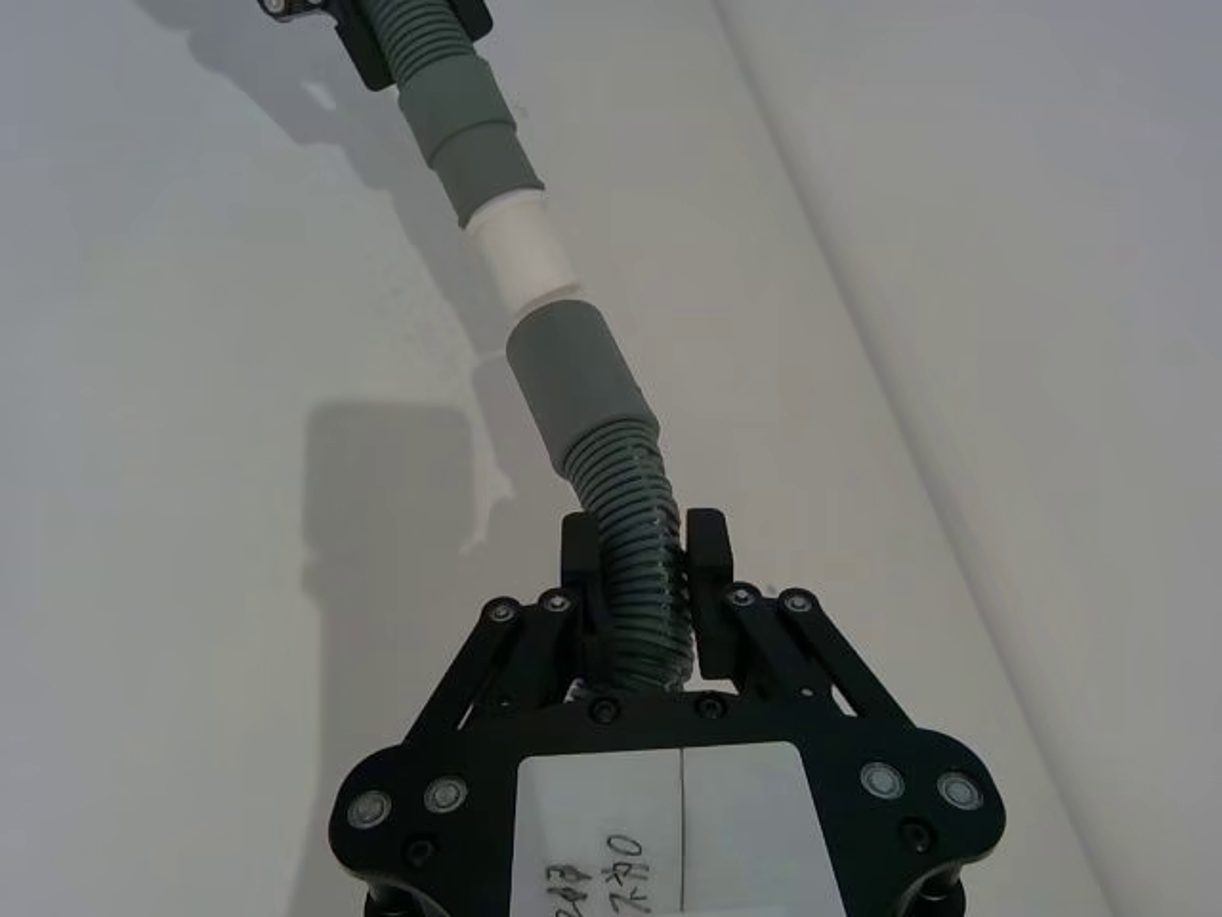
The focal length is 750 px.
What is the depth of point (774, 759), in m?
0.107
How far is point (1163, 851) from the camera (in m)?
0.321
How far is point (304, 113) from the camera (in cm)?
25.6
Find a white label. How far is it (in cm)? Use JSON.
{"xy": [678, 841], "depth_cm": 9.6}
